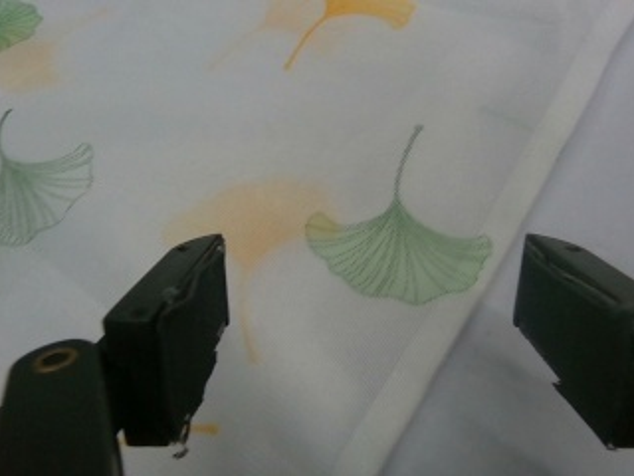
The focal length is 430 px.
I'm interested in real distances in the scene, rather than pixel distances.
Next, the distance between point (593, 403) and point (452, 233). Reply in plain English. Point (593, 403) and point (452, 233) sit about 0.068 m from each other.
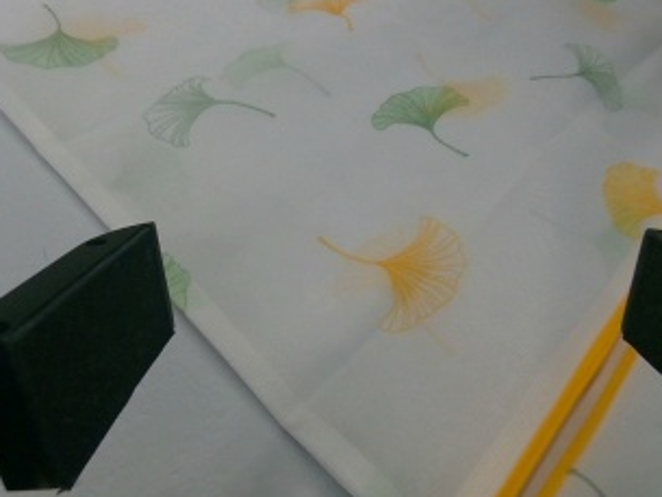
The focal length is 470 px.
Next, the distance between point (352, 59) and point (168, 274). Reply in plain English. Point (352, 59) and point (168, 274) sit about 0.166 m from each other.
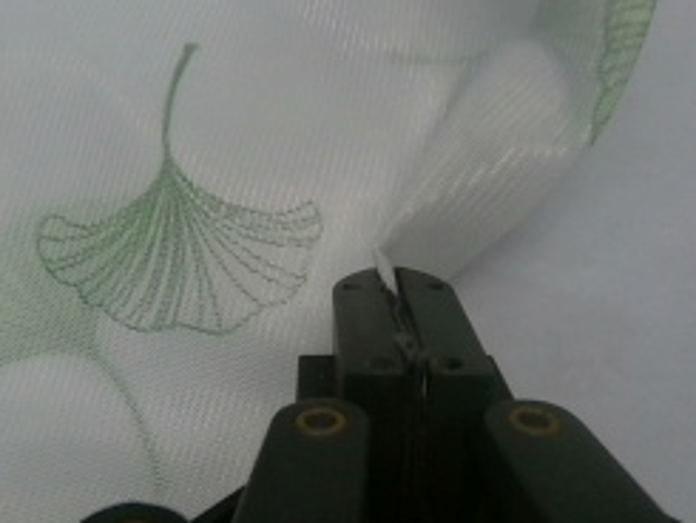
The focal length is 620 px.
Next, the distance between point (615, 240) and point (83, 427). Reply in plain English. Point (615, 240) and point (83, 427) sit about 0.122 m from each other.
